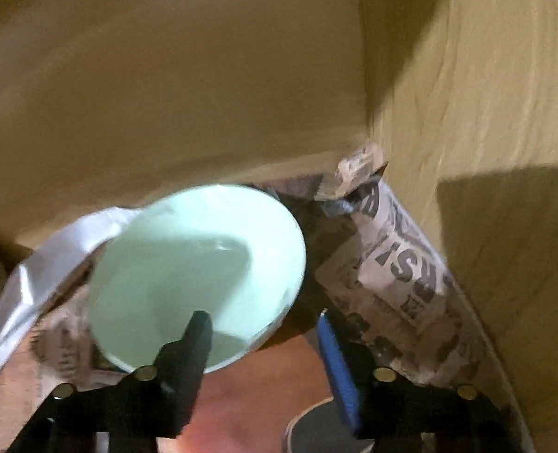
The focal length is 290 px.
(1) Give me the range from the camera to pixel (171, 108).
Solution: Approximately 19.3 centimeters.
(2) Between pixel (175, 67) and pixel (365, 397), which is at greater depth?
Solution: It would be pixel (175, 67).
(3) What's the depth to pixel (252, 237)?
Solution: It's roughly 20.0 centimeters from the lens.
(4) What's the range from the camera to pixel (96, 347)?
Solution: Its depth is about 17.8 centimeters.
